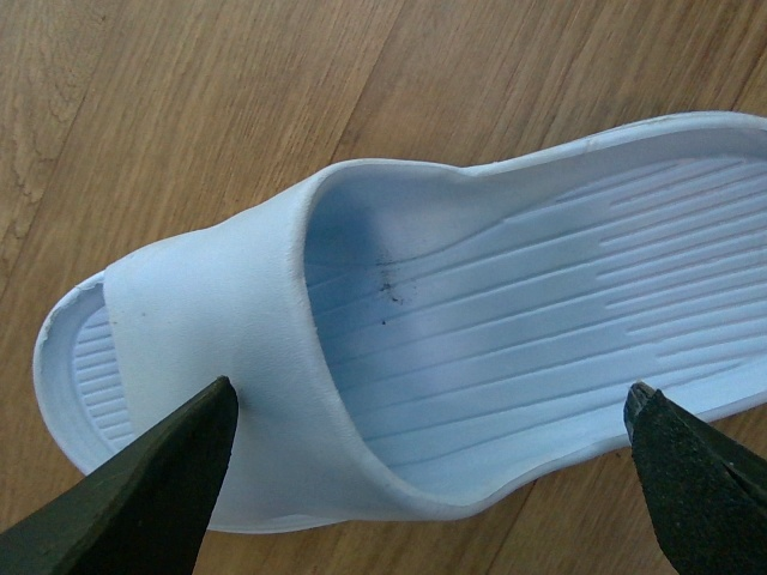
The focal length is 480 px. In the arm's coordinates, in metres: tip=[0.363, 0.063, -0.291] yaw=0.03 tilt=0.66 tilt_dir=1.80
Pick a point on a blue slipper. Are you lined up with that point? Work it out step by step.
Blue slipper: at (479, 322)
Where the gripper would land if lowered straight down: (429, 380)
Offset right in the picture ≈ 0.015 m
Offset up in the picture ≈ 0.017 m
Picture right, in the arm's axes = (cos(yaw), sin(yaw)) = (cos(0.03), sin(0.03)) = (1.000, 0.030)
Picture up, in the arm's axes = (-sin(yaw), cos(yaw)) = (-0.030, 1.000)
Move = offset right × picture right + offset up × picture up = 0.015 × (1.000, 0.030) + 0.017 × (-0.030, 1.000) = (0.014, 0.017) m
Target = tip + move = (0.363, 0.063) + (0.014, 0.017) = (0.377, 0.080) m
Distance to move = √(0.014² + 0.017²) = 0.022 m
Lined up (within 0.02 m)? 0.022 ≥ 0.02, so no
